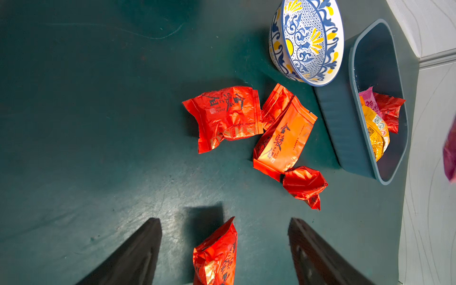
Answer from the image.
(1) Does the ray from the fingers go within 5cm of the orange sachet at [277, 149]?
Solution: No
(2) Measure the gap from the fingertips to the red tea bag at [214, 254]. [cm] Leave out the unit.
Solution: 8.1
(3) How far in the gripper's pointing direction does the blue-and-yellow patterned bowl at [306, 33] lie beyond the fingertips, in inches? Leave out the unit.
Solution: 8.2
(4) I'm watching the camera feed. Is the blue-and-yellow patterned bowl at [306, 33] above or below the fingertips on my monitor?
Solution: Above
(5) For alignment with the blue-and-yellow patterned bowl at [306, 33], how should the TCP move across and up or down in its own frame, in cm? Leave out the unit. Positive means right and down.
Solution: (+11.6, -11.2)
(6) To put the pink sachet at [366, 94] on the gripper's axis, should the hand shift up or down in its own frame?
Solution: up
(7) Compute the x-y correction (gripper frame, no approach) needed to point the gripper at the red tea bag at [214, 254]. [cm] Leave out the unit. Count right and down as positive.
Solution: (-1.2, +7.5)
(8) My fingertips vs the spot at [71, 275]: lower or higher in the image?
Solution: Higher
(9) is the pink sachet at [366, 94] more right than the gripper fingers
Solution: Yes
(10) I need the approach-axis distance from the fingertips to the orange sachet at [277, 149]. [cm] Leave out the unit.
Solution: 11.3
